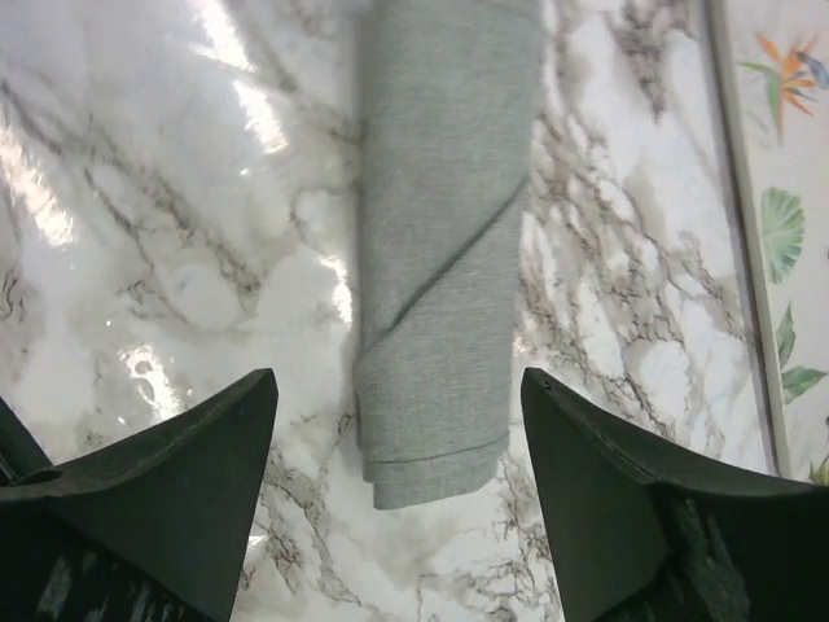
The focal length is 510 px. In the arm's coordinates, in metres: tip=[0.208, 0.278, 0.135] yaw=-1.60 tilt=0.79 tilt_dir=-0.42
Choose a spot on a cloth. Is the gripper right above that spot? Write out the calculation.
Cloth: at (450, 65)
Where the gripper would land: (320, 318)
Gap right in the picture ≈ 0.056 m
Gap up in the picture ≈ 0.118 m
Picture right, in the arm's axes = (cos(yaw), sin(yaw)) = (cos(-1.60), sin(-1.60)) = (-0.029, -1.000)
Picture up, in the arm's axes = (-sin(yaw), cos(yaw)) = (1.000, -0.029)
Move = gap right × picture right + gap up × picture up = 0.056 × (-0.029, -1.000) + 0.118 × (1.000, -0.029) = (0.116, -0.059) m
Goal = tip + move = (0.208, 0.278) + (0.116, -0.059) = (0.324, 0.219) m
Distance to move = √(0.116² + (-0.059)²) = 0.130 m
Lined up (within 0.02 m)? 0.130 ≥ 0.02, so no
